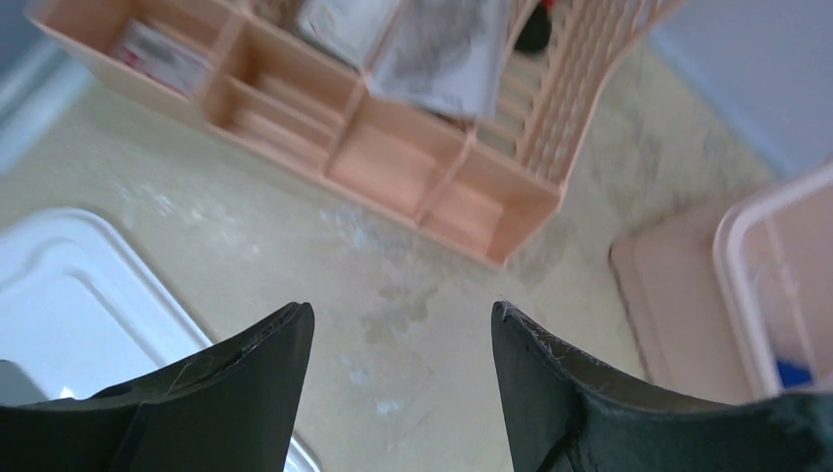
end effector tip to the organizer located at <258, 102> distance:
21 cm
